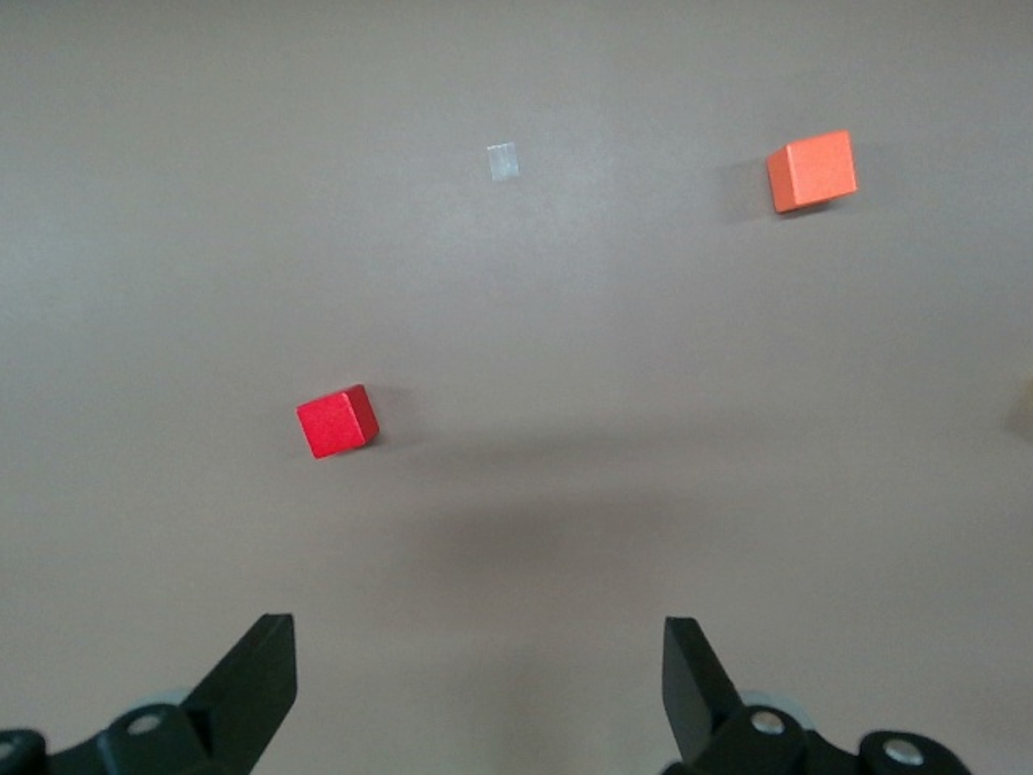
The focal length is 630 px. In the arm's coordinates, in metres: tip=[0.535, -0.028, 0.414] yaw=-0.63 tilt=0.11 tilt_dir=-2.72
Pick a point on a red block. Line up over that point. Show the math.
Red block: at (339, 420)
Spot straight below the gripper: (534, 379)
Error right in the picture ~ -0.168 m
Error up in the picture ~ -0.026 m
Picture right, in the arm's axes = (cos(yaw), sin(yaw)) = (cos(-0.63), sin(-0.63)) = (0.808, -0.589)
Picture up, in the arm's axes = (-sin(yaw), cos(yaw)) = (0.589, 0.808)
Move = error right * picture right + error up * picture up = -0.168 * (0.808, -0.589) + (-0.026) * (0.589, 0.808) = (-0.151, 0.078) m
Target = tip + move = (0.535, -0.028) + (-0.151, 0.078) = (0.384, 0.050) m
Distance to move = sqrt((-0.151)**2 + 0.078**2) = 0.170 m
Already lined up (within 0.02 m)? 0.170 >= 0.02, so no
